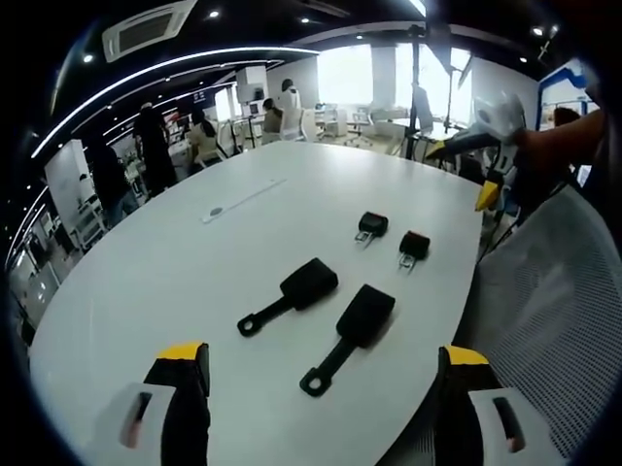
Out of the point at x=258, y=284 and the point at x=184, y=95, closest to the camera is the point at x=258, y=284.
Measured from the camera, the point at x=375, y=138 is 378.2 centimetres away.
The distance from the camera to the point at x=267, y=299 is 28.4 centimetres.
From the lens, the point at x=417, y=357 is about 20.4 centimetres away.
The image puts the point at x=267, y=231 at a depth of 40.6 centimetres.
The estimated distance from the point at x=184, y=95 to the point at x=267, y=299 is 440.8 centimetres.
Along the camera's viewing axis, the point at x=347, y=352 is 21.7 centimetres out.
